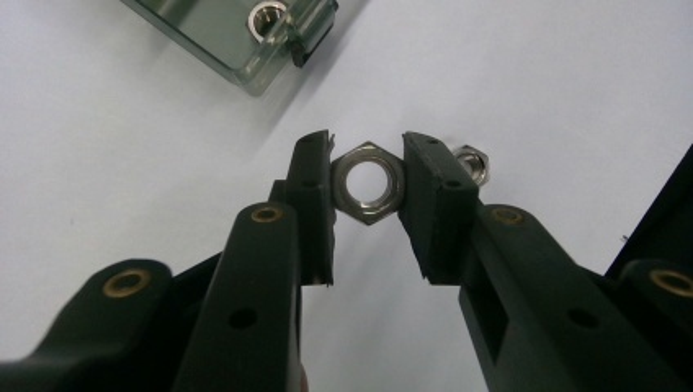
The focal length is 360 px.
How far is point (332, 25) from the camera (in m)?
0.17
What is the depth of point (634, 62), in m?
0.18
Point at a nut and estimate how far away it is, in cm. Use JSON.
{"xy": [473, 159], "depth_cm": 16.7}
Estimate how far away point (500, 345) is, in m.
0.07
